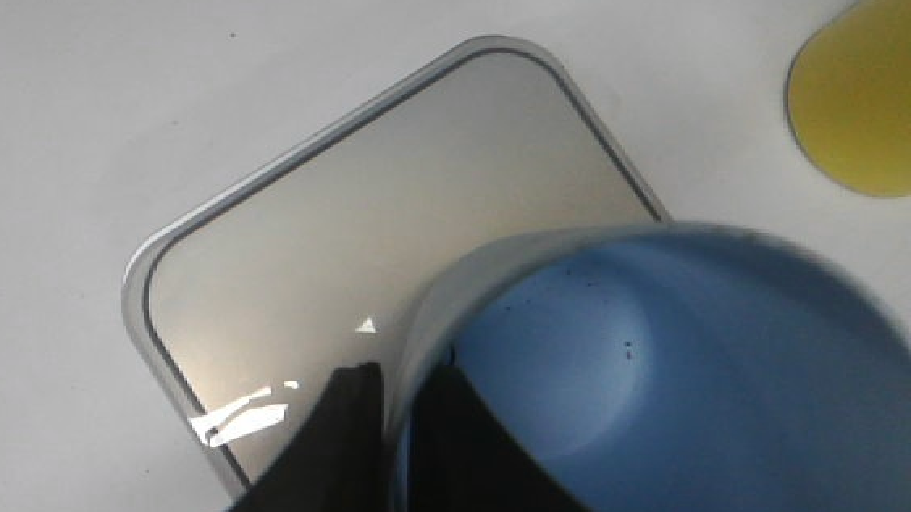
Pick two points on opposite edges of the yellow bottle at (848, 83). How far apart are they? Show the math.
True size ≈ 5.6 cm
Edges: (848, 10), (848, 186)
Size in pixels = 186 - 10 = 176 px
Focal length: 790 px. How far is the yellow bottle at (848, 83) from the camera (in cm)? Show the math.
Distance = focal length · true size / size in pixels = 790 · 5.6 / 176 = 25.1 cm
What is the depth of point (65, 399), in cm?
23.9
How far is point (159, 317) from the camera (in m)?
0.209
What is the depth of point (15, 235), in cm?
24.5
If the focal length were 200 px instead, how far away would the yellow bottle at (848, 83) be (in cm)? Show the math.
Distance = focal length · true size / size in pixels = 200 · 5.6 / 176 = 6.4 cm
